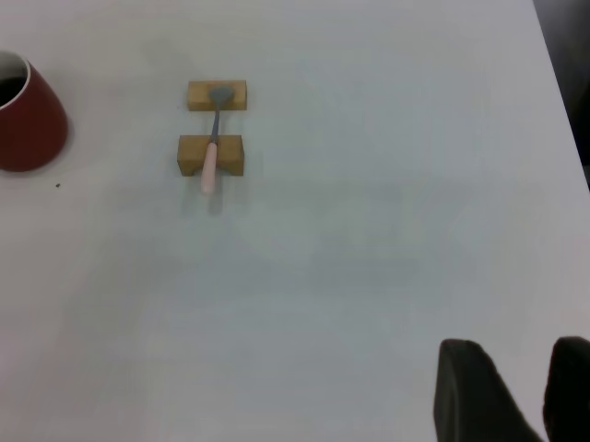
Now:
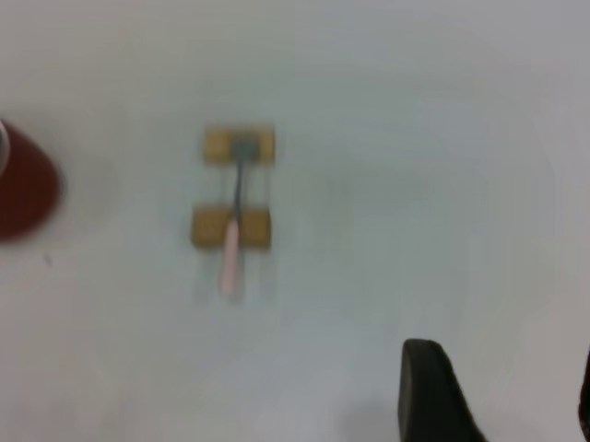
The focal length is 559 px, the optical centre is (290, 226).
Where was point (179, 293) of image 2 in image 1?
[168, 206]
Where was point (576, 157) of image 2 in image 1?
[493, 98]
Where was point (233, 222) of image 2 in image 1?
[212, 144]
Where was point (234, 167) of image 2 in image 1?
[213, 113]
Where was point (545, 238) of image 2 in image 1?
[469, 156]
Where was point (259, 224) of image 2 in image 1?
[234, 146]
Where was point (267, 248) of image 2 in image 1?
[241, 173]
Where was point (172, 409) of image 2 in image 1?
[163, 290]
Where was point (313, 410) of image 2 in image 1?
[281, 286]
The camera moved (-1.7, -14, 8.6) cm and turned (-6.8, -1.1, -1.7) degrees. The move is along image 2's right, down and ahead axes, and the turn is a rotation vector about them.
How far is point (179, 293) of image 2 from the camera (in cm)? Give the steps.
Match in image 1: (168, 206)
Lens distortion: small
With the camera's turn undone = (168, 206) rotated by (6.8, 1.1, 1.7) degrees = (179, 136)
Disparity in y = 136 - 293 = -157 px
Pixels from centre = 136 - 226 = -90 px
Depth = (focal length × move down - pixels from centre × move ahead) / disparity = (559 × (-14) - (-90) × 8.6) / (-157) = (-7826 - (-774)) / (-157) = -7052 / (-157) = 44.9 cm
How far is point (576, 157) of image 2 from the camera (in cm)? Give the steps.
Match in image 1: (493, 98)
Lens distortion: small
With the camera's turn undone = (493, 98) rotated by (6.8, 1.1, 1.7) degrees = (517, 31)
Disparity in y = 31 - 157 = -126 px
Pixels from centre = 31 - 226 = -195 px
Depth = (focal length × move down - pixels from centre × move ahead) / disparity = (559 × (-14) - (-195) × 8.6) / (-126) = (-7826 - (-1677)) / (-126) = -6149 / (-126) = 48.8 cm
